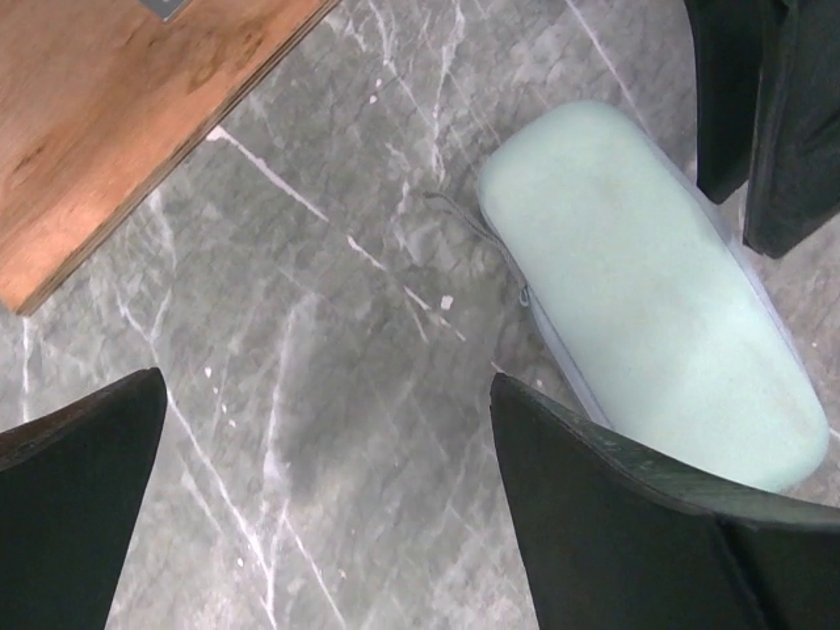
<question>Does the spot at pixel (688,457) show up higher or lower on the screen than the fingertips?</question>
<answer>lower</answer>
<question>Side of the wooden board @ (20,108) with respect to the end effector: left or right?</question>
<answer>left</answer>
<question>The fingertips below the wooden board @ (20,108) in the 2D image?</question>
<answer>yes</answer>
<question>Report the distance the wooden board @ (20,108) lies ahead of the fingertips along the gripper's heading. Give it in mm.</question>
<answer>208</answer>
